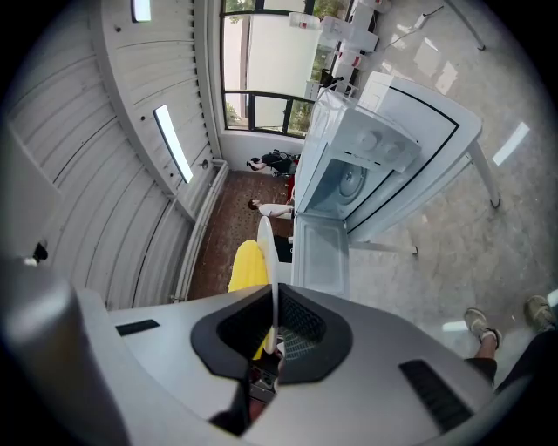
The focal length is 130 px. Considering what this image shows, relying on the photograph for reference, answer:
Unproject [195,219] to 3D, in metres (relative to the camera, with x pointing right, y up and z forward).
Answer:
(-1.822, 0.027, 2.614)

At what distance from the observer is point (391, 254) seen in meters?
1.013

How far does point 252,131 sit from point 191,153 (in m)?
1.594

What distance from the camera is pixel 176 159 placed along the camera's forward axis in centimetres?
146.8

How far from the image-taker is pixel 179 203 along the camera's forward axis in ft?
6.506

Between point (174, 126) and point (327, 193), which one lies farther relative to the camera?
point (174, 126)

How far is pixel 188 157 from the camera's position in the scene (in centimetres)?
222.1

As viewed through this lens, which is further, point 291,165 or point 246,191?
point 246,191

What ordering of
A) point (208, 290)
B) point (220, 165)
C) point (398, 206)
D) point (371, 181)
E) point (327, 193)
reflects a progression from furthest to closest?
1. point (220, 165)
2. point (208, 290)
3. point (327, 193)
4. point (371, 181)
5. point (398, 206)

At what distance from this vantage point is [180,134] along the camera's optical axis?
5.830ft

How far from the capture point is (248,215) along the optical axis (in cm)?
313.2

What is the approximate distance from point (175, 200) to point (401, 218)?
2567 millimetres

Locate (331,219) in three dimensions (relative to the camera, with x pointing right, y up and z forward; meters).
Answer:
(0.245, 0.006, 0.583)

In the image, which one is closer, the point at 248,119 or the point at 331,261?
the point at 331,261

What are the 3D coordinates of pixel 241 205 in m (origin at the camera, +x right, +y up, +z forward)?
(-0.931, 0.407, 3.246)

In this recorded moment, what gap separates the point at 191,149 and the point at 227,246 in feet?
7.271

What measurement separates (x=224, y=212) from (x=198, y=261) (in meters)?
1.281

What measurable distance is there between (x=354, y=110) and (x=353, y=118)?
0.060 ft

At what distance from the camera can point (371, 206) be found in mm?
430

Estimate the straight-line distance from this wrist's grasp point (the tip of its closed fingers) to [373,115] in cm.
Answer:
36.2

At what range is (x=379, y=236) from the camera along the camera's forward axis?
118.2 cm

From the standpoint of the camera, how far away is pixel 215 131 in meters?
2.652

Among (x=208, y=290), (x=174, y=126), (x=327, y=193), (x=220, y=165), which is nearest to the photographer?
(x=327, y=193)

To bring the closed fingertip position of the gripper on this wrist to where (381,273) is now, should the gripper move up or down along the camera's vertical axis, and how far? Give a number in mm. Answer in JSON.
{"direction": "down", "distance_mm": 472}

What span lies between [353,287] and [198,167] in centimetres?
371.8

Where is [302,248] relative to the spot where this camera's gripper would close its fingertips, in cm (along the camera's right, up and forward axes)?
(10.4, -5.7, 40.9)

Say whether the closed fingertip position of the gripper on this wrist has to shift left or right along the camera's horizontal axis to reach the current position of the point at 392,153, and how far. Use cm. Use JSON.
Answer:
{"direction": "right", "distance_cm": 28.3}
